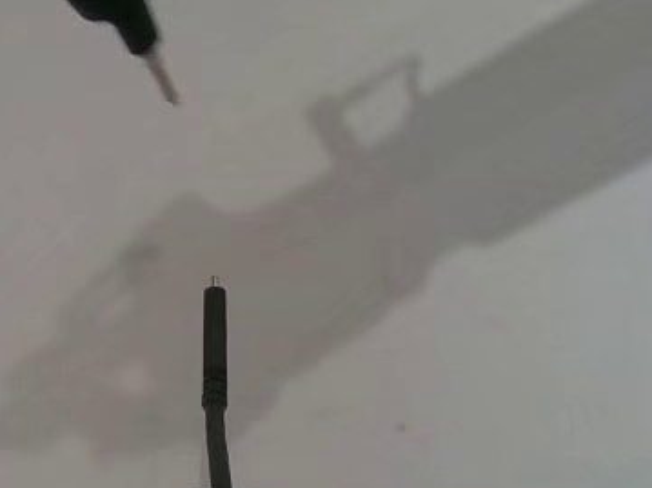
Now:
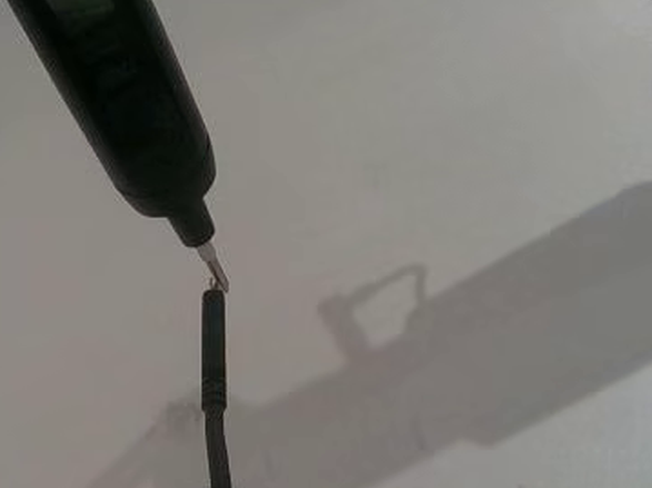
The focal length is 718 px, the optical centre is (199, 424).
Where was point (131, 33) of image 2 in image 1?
moved
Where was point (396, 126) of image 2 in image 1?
out of view
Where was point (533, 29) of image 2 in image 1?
out of view
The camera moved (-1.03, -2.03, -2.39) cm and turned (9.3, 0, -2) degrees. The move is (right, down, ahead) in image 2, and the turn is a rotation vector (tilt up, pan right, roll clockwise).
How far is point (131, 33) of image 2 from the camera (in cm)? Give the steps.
Same point in image 1: it moved, so can't triangulate
Estimated depth ≈ 12.7 cm
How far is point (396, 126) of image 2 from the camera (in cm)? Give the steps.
Same point in image 1: out of view, so can't triangulate
Estimated depth ≈ 34.8 cm
